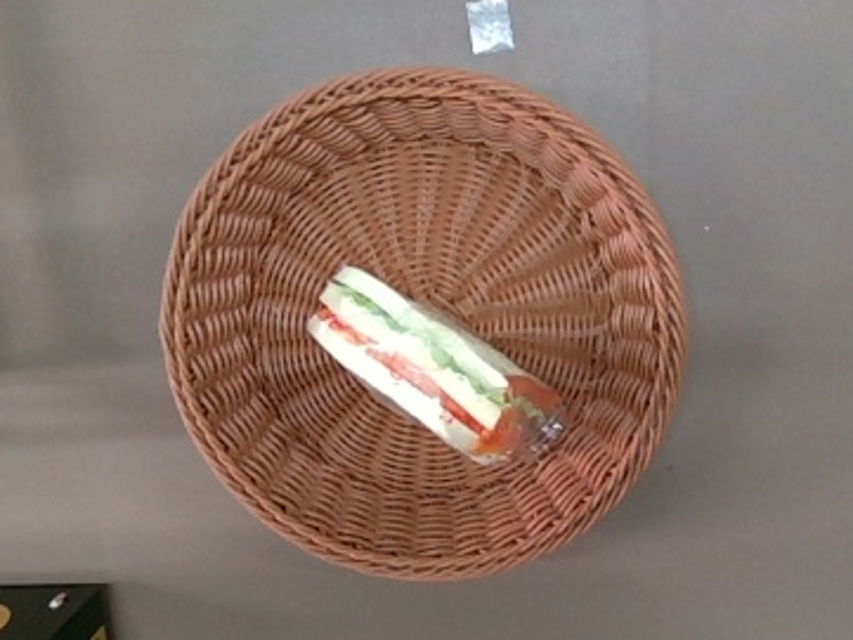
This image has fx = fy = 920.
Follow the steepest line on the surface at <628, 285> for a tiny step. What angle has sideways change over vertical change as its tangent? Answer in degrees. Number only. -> 32
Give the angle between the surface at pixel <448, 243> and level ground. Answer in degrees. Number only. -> 2
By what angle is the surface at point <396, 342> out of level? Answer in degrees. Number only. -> 45
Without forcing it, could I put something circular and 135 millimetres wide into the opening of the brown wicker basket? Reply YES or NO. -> YES
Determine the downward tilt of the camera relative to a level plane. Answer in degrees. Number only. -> 79
